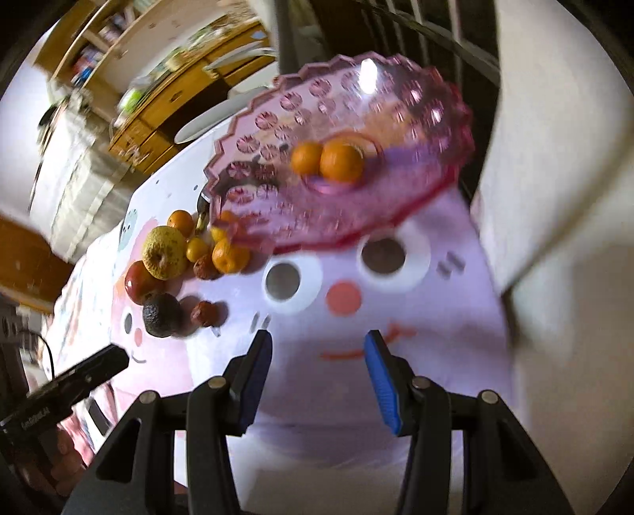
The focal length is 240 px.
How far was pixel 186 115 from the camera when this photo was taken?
108.0cm

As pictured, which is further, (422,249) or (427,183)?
(422,249)

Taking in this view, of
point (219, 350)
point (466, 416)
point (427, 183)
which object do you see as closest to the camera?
point (466, 416)

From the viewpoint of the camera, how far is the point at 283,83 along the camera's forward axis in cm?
25.1

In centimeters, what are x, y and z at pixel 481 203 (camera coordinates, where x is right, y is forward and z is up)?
(12.3, 14.8, 5.3)

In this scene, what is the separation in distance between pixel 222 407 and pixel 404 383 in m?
0.064

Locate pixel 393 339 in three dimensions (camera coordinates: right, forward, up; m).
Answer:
(0.062, 0.189, -0.055)

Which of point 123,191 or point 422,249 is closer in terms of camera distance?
point 422,249

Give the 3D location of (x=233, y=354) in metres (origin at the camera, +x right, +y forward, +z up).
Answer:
(-0.093, 0.244, -0.089)

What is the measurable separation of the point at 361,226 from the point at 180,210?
0.288 m

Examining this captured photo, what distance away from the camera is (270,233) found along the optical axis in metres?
0.187

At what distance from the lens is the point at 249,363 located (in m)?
0.090

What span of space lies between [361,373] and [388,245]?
0.116 meters

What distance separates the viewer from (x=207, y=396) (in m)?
0.067

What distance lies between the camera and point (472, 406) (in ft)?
0.208

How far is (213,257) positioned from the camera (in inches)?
9.65

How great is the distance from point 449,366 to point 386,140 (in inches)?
9.41

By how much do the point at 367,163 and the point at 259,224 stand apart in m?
0.134

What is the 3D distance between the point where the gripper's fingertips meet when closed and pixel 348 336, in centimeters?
8.1

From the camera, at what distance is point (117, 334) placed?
0.370 meters

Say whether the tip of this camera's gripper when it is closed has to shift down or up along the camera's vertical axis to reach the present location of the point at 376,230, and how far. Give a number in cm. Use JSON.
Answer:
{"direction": "up", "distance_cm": 6.3}

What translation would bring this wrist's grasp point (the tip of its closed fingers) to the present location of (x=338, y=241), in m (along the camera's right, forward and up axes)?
(0.012, 0.022, 0.056)

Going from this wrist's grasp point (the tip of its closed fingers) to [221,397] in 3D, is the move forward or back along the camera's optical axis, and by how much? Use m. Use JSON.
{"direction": "back", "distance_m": 0.060}

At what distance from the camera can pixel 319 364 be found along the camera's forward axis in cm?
20.7

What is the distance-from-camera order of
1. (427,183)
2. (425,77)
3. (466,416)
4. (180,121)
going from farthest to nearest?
(180,121)
(425,77)
(427,183)
(466,416)

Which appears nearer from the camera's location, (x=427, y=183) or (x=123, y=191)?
(x=427, y=183)

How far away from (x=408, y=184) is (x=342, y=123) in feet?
0.490
